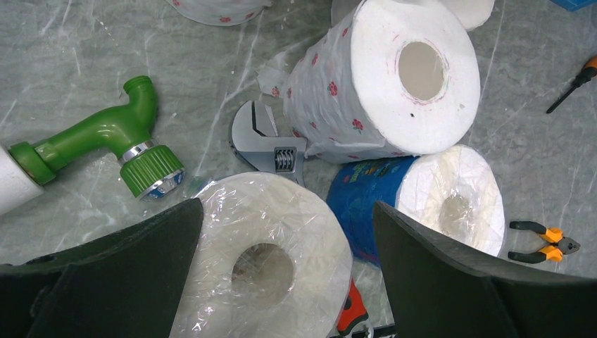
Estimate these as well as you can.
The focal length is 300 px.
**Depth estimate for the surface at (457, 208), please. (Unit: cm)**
22.2 centimetres

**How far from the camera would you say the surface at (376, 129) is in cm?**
18.3 centimetres

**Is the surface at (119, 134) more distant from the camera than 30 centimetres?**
no

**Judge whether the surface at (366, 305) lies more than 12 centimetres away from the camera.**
yes

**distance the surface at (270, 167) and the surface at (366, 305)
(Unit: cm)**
17.4 centimetres

